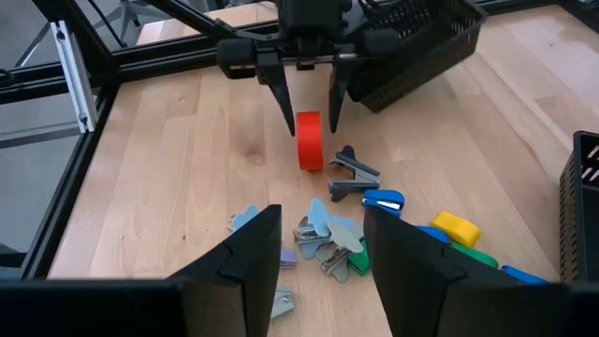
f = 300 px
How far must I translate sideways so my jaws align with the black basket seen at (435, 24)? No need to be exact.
16 cm right.
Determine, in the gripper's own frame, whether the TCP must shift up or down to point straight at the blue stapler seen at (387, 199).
Down.
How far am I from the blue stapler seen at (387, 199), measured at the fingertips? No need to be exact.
20 cm.
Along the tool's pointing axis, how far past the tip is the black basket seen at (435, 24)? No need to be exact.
33 cm.
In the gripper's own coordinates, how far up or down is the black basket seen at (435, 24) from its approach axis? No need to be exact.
9 cm up.
